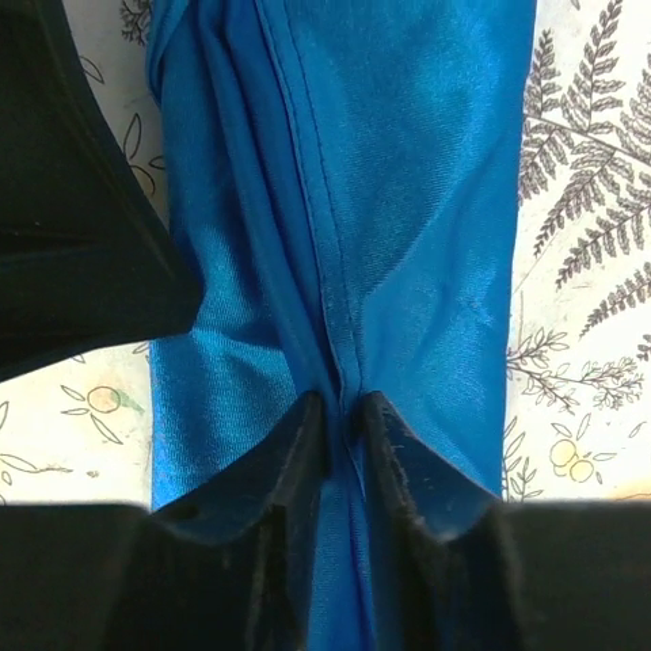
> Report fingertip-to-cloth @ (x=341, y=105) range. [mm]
73 mm.
